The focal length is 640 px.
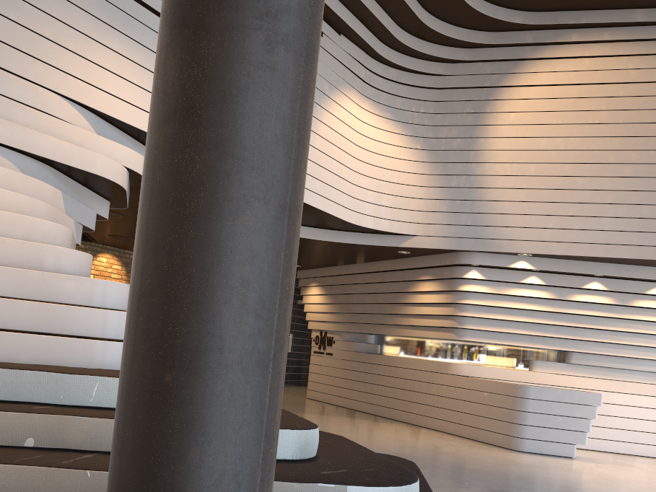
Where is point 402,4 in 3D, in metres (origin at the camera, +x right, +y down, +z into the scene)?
(0.94, -3.05, 8.57)

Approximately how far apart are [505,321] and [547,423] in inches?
66.7

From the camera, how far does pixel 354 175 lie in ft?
29.5

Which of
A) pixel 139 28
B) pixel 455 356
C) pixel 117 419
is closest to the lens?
pixel 117 419

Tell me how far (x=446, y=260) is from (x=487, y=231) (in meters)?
0.79

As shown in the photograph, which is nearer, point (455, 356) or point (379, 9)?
point (379, 9)

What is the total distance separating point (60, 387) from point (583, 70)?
821 centimetres

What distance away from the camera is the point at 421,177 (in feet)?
31.0

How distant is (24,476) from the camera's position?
2564mm

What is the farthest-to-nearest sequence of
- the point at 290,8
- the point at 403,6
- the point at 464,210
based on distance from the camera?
the point at 464,210, the point at 403,6, the point at 290,8

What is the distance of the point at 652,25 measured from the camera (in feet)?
29.0

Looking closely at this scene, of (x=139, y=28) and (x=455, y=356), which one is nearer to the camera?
(x=139, y=28)

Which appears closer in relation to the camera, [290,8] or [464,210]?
[290,8]

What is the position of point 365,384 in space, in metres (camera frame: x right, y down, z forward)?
(0.69, 2.53, 11.44)

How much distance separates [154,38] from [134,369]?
5.12 m

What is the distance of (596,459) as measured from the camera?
8461 millimetres

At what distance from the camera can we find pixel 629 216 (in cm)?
853

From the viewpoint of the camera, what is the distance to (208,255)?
131cm

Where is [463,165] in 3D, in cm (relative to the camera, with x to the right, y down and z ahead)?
(193, -113, 932)

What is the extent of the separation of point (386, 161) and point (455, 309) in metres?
2.42

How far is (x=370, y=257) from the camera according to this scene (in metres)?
10.9

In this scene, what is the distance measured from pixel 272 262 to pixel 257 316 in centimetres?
12

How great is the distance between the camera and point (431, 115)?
31.5 ft
